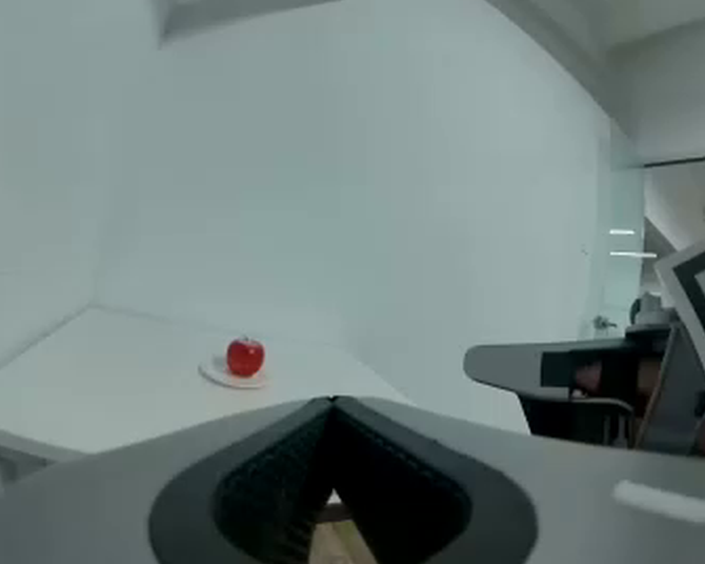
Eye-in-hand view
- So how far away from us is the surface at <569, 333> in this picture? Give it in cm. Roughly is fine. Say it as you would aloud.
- One hundred seventy centimetres.
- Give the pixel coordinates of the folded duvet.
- Not in frame.
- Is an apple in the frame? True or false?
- True.
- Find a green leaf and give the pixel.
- Not in frame.
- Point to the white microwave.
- Not found.
